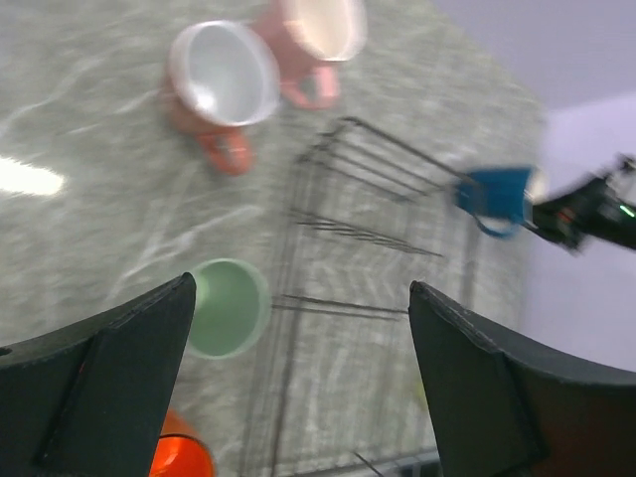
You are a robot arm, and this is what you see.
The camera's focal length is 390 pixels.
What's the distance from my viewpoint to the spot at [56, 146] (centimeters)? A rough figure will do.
about 32 centimeters
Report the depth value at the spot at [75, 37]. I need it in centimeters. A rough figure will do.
about 33 centimeters
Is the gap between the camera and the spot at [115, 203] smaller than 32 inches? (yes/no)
yes
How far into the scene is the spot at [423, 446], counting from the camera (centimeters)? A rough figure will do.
about 62 centimeters
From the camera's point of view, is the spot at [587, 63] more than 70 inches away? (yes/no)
no
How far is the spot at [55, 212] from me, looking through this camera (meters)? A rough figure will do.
about 0.32 meters
